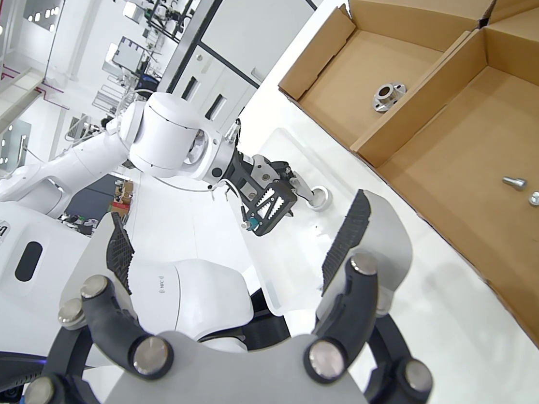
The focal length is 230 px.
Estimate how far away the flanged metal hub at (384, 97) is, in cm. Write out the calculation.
True span ≈ 5.6 cm
Edge pixels: (374, 108), (399, 83)
Apparent span = √((399 - 374)² + (108 - 83)²) = 35 px
Distance = focal length · true span / apparent span = 230 · 5.6 / 35 = 36.8 cm
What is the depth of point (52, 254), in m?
0.378
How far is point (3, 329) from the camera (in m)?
0.285
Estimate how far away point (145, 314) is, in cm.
42.7
